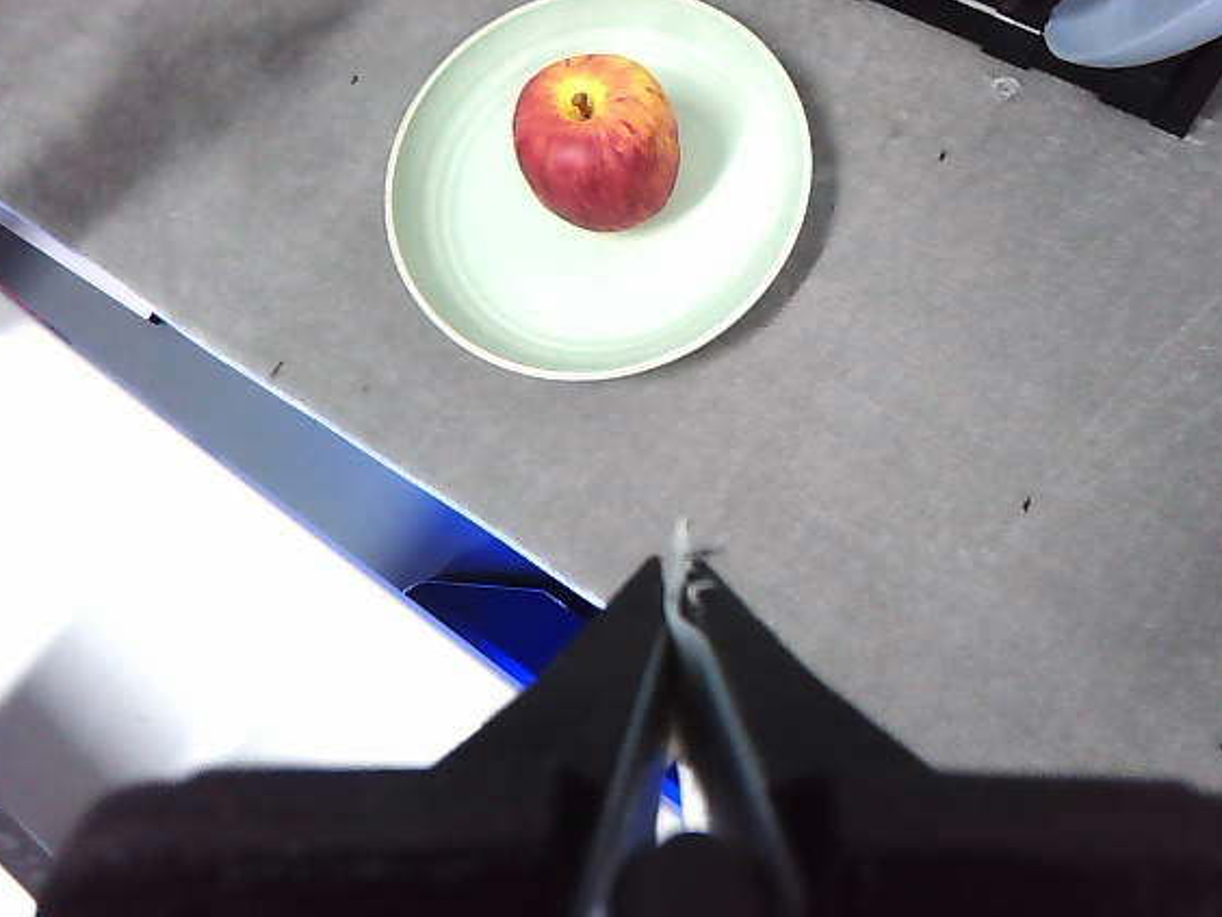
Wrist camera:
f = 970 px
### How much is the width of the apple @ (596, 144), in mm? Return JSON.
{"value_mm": 70}

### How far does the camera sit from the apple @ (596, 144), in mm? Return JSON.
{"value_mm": 400}

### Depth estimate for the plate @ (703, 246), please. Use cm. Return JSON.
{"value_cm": 45.3}

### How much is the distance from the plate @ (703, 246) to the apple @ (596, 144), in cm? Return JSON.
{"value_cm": 7.7}

